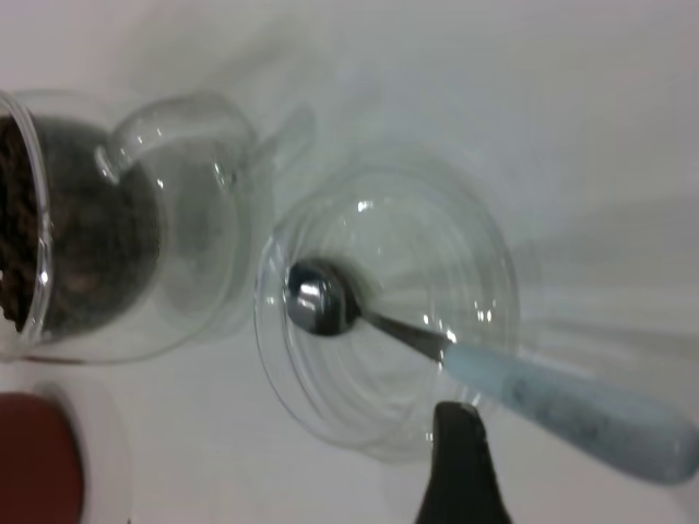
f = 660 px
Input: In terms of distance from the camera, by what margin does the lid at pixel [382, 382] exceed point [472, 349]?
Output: 0.030 meters
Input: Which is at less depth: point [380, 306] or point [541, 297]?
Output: point [541, 297]
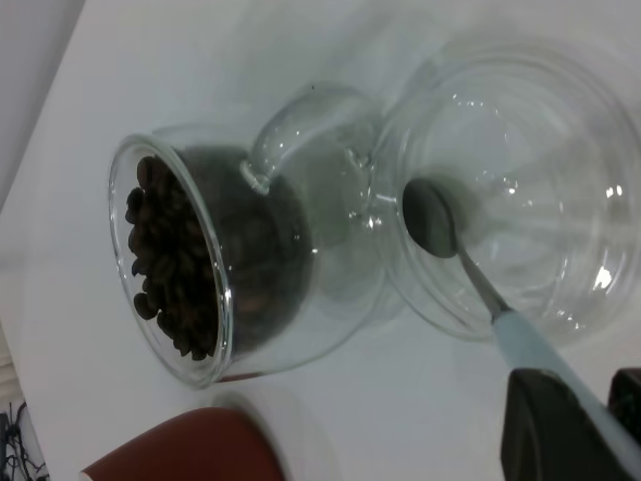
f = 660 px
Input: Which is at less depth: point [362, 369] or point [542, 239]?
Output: point [542, 239]
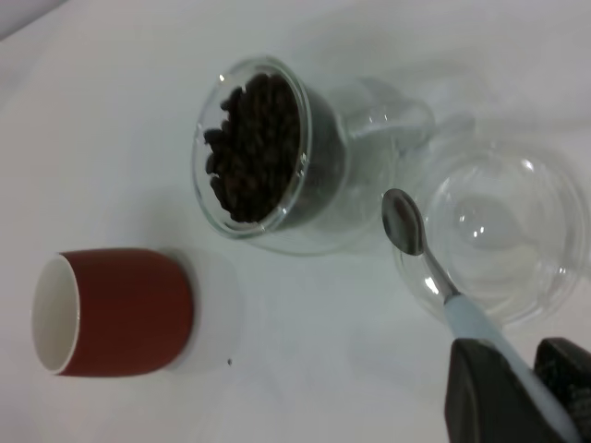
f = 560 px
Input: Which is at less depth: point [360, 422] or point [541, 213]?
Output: point [541, 213]
